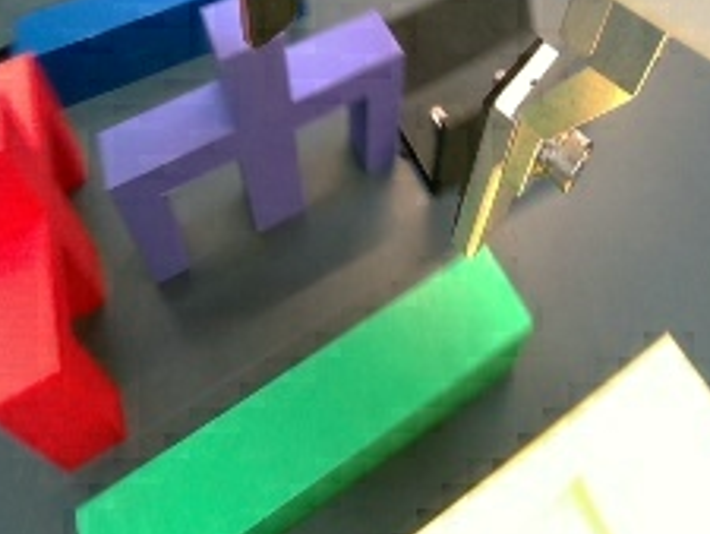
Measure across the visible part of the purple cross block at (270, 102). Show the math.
Actual size ≈ 15.3 cm
Edges: (104, 183), (394, 42)
Size in the image = √((394 - 104)² + (183 - 42)²) = 322 px
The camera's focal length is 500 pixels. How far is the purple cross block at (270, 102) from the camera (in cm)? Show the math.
Depth = focal length · actual size / size in the image = 500 · 15.3 / 322 = 23.8 cm
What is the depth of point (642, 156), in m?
0.304
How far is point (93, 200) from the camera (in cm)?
31.1
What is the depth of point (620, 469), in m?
0.177
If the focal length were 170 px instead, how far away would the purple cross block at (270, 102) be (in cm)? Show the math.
Depth = focal length · actual size / size in the image = 170 · 15.3 / 322 = 8.1 cm
